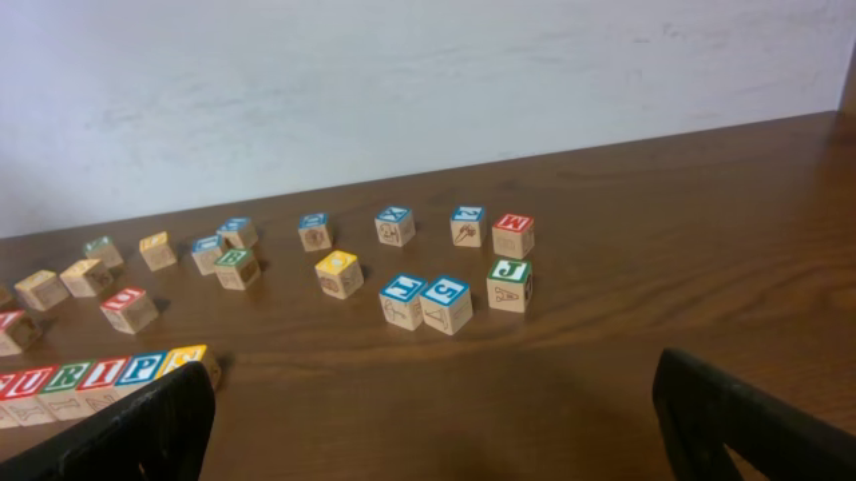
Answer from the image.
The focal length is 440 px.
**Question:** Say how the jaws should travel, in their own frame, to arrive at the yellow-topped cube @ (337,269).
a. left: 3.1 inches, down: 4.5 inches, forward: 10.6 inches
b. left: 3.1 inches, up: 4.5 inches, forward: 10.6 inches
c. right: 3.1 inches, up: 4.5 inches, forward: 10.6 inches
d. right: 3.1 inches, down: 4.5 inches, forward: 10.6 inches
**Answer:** a. left: 3.1 inches, down: 4.5 inches, forward: 10.6 inches

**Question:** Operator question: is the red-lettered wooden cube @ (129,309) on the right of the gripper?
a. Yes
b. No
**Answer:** b. No

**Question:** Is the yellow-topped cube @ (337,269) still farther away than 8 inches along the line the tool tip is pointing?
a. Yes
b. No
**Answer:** a. Yes

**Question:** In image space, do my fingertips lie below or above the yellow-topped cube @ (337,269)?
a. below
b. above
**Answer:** a. below

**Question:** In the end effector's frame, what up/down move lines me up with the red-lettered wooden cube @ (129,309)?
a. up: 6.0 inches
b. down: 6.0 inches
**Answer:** b. down: 6.0 inches

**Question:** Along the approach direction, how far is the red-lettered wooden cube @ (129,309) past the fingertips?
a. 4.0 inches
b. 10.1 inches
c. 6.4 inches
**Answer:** b. 10.1 inches

